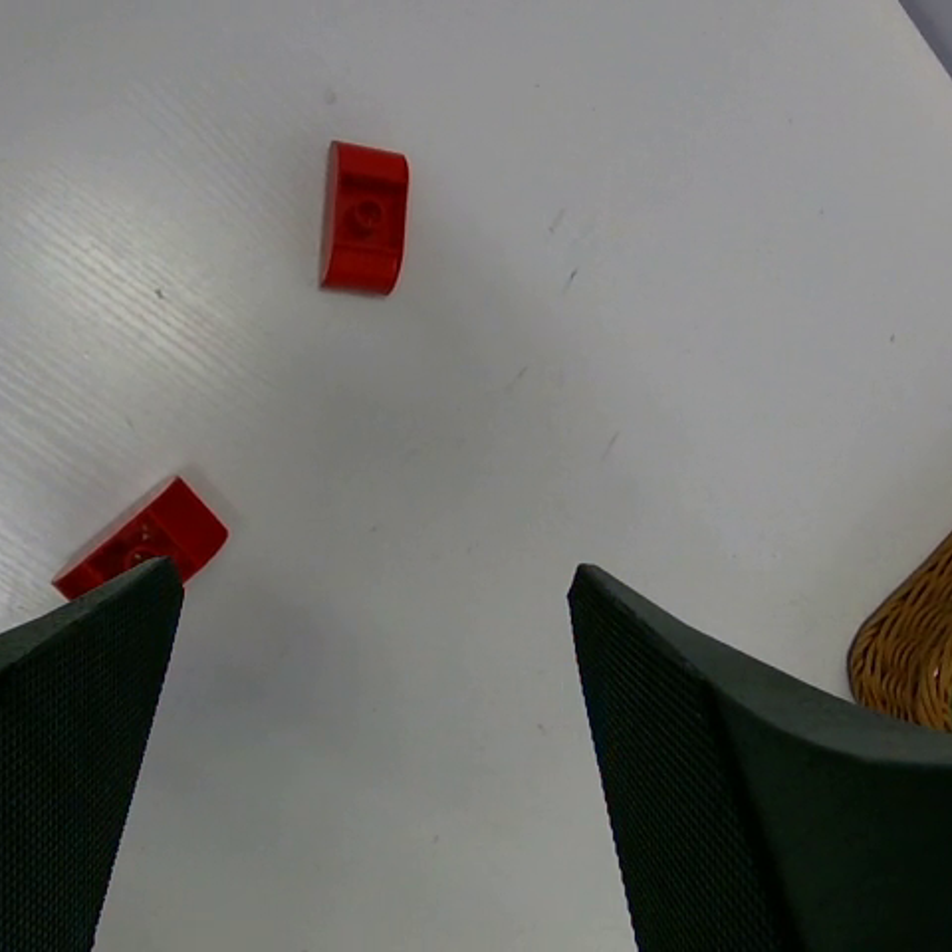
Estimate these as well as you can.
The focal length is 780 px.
If you stuck a marker halfway between the rounded red lego at (x=367, y=215) and the flat red lego at (x=141, y=542), which side of the marker would the rounded red lego at (x=367, y=215) be on, right or left? -> Right.
When laying out callouts, which side of the flat red lego at (x=141, y=542), right or left, is farther from the gripper? -> Left.
